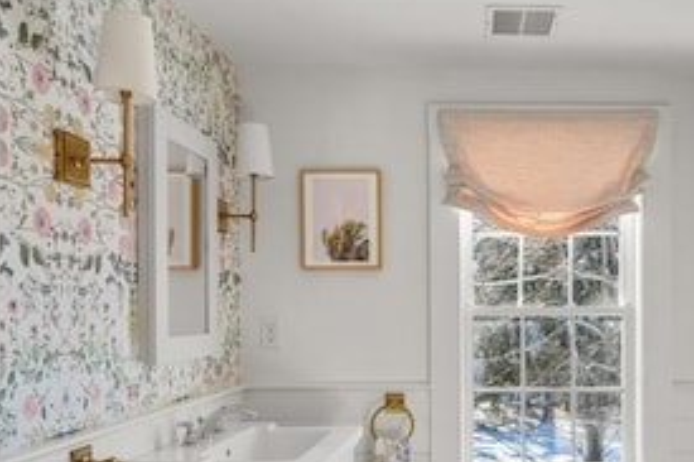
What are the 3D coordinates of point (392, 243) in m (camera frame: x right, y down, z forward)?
(0.19, 0.05, 3.53)

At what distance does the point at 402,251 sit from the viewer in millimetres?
3520

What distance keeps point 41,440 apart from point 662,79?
258cm

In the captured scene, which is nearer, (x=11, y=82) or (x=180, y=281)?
(x=11, y=82)

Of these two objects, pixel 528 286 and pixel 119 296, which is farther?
pixel 528 286

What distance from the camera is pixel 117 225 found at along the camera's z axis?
99.5 inches

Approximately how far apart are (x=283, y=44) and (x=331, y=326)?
108 centimetres

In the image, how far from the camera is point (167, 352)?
8.92ft

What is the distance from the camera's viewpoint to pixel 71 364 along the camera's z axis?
2212 millimetres

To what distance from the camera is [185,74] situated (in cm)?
308

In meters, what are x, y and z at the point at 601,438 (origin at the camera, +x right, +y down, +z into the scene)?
(1.04, 0.85, 3.44)

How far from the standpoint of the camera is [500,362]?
353cm

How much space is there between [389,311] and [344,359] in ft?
0.86

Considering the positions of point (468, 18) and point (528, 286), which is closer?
point (468, 18)

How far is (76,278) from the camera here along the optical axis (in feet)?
7.39

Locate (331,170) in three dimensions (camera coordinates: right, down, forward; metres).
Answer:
(-0.05, -0.23, 3.58)

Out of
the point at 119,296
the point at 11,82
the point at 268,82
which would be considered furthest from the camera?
the point at 268,82

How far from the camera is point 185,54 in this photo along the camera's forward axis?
3083 millimetres

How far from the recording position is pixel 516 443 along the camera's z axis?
11.5 feet

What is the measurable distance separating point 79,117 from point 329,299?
1464 mm

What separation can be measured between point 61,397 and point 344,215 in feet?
5.28

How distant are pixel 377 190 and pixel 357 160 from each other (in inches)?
5.8

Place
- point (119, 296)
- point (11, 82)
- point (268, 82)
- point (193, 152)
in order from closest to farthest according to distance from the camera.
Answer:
point (11, 82) → point (119, 296) → point (193, 152) → point (268, 82)
